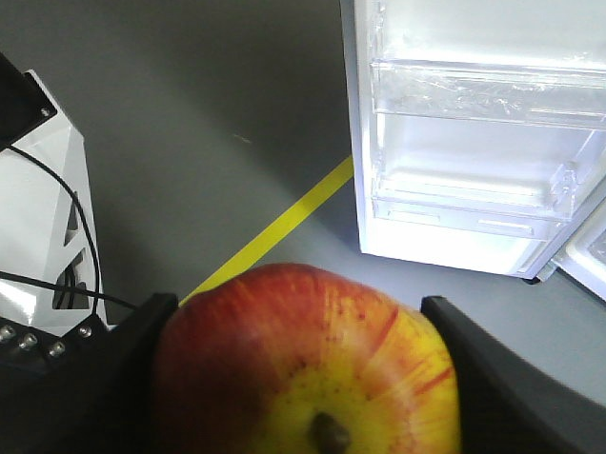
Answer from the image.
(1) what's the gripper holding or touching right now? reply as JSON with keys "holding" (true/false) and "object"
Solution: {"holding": true, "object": "apple"}
(2) Along the camera's optical axis, how much farther is the surface at (593,193) than the surface at (475,367)? (in feet) A rough figure will do.
Solution: About 2 feet.
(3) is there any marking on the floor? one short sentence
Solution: Yes, a straight yellow stripe runs diagonally across the floor.
(4) Taking the apple seen at (313,323) as the reference, how far behind it is the surface at (111,158) in depth? (in feet) A rough figure will do.
Solution: About 5 feet.
(5) How far is it from the apple seen at (313,323) over to the grey floor seen at (190,112)? (in feet) A rough figure will do.
Solution: About 5 feet.
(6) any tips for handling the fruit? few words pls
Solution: Grip gently, avoid bruising it
(7) Pick the nearer of the surface at (189,278) and the grey floor seen at (190,112).
Solution: The surface at (189,278).
